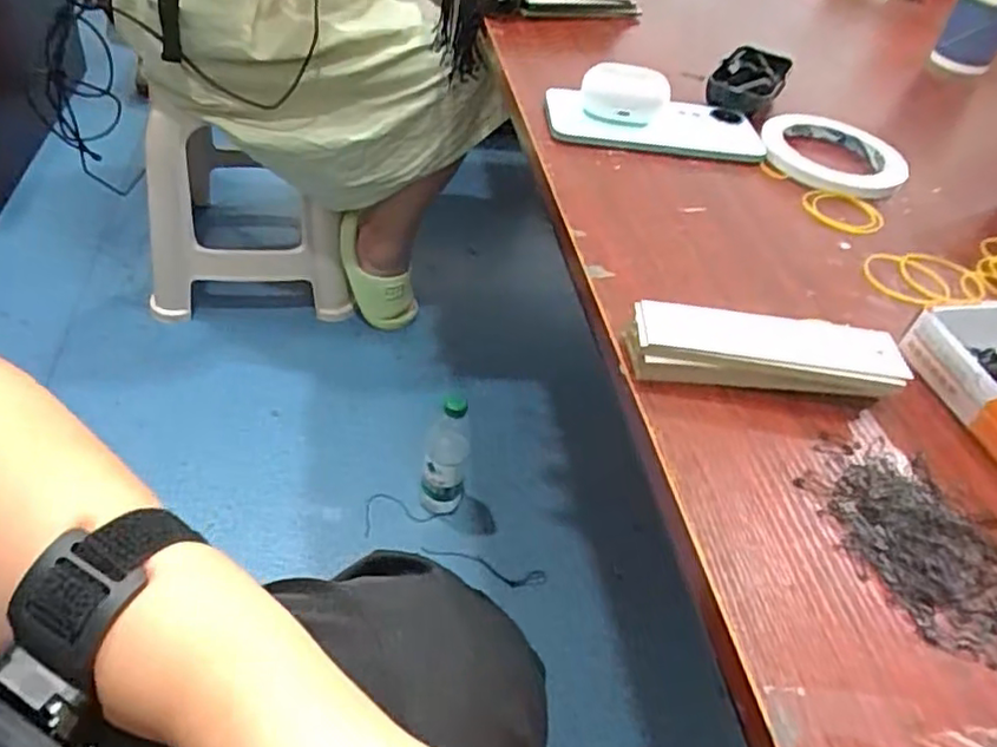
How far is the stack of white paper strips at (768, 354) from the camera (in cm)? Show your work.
Edges: (626, 339), (910, 369)
Real size ≈ 14.2 cm
Size in pixels = sqrt((910 - 626)^2 + (369 - 339)^2) = 286 px
Focal length ≈ 720 px
Distance from the camera = focal length * real size / size in pixels = 720 * 14.2 / 286 = 35.7 cm
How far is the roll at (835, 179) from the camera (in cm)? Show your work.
Edges: (760, 137), (908, 177)
Real size ≈ 11.5 cm
Size in pixels = sqrt((908 - 760)^2 + (177 - 137)^2) = 153 px
Distance from the camera = focal length * real size / size in pixels = 720 * 11.5 / 153 = 54.1 cm
